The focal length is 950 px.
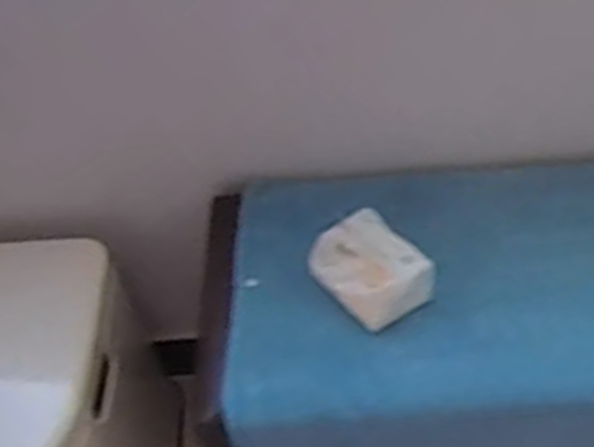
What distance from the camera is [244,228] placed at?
1300 millimetres

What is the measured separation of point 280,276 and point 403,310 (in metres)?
0.172

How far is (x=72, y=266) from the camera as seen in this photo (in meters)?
1.532

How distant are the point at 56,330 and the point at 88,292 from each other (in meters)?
0.098

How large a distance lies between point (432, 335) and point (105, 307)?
0.617 metres

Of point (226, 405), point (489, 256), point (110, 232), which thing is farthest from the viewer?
point (110, 232)

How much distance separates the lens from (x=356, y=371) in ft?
3.826

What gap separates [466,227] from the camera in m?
1.288

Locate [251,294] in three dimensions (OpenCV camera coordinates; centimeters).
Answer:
(-5.9, 9.3, 124.3)

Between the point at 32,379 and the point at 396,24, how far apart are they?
85.1cm

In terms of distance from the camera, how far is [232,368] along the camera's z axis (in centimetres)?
115.3

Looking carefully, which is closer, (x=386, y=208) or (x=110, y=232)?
(x=386, y=208)

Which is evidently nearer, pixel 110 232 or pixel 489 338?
pixel 489 338

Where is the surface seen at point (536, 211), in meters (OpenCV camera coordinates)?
(0.331, -0.017, 1.289)

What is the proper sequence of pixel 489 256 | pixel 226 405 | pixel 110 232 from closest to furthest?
1. pixel 226 405
2. pixel 489 256
3. pixel 110 232

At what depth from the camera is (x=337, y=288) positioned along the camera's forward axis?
1.201m

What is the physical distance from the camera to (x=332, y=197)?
1.316 m

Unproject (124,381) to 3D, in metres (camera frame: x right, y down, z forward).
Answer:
(-0.330, 0.305, 1.838)

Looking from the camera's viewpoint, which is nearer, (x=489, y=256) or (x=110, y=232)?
(x=489, y=256)

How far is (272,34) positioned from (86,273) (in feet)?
1.687

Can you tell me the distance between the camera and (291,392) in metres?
1.149

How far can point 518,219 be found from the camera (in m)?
1.285

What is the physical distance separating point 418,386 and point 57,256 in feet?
2.180
